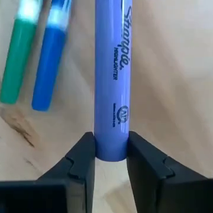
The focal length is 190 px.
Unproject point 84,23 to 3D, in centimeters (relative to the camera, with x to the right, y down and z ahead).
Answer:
(-1.3, -4.8, 11.2)

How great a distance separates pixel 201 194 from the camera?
42 millimetres

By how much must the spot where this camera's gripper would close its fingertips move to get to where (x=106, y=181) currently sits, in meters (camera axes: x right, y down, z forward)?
(-0.003, 0.032, 0.020)

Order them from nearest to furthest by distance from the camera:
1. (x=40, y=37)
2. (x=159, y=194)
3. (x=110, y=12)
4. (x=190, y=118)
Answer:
(x=159, y=194), (x=110, y=12), (x=40, y=37), (x=190, y=118)

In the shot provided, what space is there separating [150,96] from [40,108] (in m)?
0.07

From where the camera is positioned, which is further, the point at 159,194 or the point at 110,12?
the point at 110,12

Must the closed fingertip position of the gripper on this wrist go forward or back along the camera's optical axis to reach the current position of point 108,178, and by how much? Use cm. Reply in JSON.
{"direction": "forward", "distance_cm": 2.0}

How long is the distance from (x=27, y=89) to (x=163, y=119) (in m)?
0.09

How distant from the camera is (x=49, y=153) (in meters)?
0.12

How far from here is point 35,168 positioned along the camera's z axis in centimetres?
12.2

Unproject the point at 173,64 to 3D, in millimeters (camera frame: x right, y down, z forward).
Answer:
(42, -26, 123)

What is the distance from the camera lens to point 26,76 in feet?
0.37

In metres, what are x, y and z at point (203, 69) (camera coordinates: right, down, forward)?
(0.061, -0.024, 0.126)

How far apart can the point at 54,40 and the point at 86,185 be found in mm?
76

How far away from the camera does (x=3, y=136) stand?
4.56 inches

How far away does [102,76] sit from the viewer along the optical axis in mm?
93

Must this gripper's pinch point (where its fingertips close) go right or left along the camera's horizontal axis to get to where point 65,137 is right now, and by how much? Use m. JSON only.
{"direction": "left", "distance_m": 0.029}

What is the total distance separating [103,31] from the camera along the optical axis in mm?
90

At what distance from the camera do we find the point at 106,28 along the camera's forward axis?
0.292 feet

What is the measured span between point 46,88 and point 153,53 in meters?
0.07

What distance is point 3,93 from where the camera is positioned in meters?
0.10

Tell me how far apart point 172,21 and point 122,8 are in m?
0.04

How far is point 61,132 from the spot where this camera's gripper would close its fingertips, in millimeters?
34

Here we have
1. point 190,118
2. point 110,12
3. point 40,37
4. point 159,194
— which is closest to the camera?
point 159,194

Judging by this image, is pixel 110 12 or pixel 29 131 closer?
pixel 110 12

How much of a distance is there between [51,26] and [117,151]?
0.07 metres

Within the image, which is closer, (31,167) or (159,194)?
(159,194)
